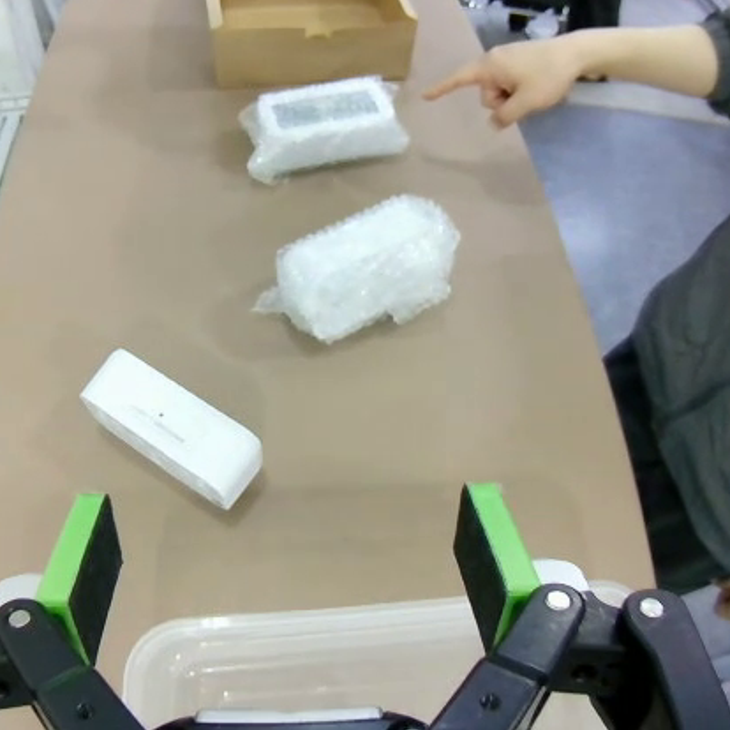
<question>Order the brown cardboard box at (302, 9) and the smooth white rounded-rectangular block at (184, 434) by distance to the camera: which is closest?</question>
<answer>smooth white rounded-rectangular block</answer>
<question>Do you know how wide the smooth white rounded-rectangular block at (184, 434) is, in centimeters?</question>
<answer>5.5</answer>
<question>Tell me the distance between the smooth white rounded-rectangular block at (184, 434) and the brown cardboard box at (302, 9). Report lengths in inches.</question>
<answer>26.4</answer>
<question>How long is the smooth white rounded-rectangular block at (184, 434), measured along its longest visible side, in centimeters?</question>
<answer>13.6</answer>
